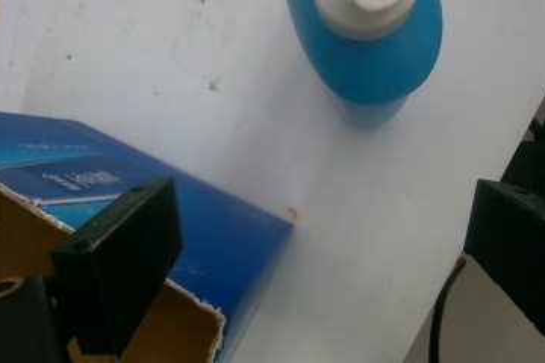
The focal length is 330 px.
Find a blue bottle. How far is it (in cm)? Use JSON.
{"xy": [367, 46], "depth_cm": 10.7}
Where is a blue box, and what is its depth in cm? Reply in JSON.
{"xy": [220, 233], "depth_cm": 21.8}
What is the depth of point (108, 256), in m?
0.068
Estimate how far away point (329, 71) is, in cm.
12.3
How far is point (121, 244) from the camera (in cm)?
7.3
